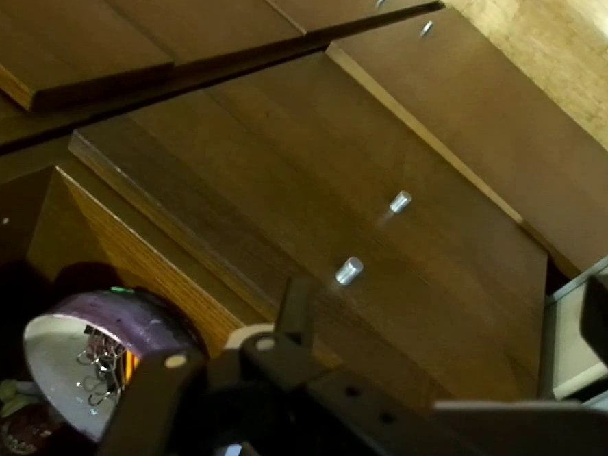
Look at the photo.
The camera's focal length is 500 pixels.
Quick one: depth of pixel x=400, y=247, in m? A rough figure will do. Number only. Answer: 0.40
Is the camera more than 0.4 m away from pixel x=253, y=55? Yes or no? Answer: yes
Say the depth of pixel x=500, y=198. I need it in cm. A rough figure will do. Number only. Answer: 55
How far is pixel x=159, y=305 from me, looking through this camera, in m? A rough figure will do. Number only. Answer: 0.31
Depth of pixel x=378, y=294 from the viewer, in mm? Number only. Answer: 344
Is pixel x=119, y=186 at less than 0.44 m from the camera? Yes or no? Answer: yes
